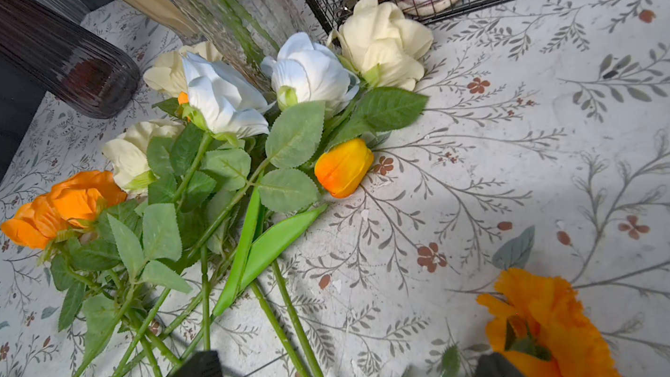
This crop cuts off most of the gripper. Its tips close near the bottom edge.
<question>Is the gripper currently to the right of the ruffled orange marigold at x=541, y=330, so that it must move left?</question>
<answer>no</answer>
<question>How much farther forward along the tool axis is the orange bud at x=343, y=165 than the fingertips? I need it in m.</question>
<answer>0.151</answer>
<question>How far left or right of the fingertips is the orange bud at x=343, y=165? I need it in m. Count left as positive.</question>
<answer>0.007</answer>
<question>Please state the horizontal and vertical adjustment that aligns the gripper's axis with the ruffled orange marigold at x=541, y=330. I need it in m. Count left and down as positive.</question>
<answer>[-0.087, 0.031]</answer>
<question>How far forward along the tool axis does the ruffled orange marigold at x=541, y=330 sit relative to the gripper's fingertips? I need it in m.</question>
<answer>0.040</answer>
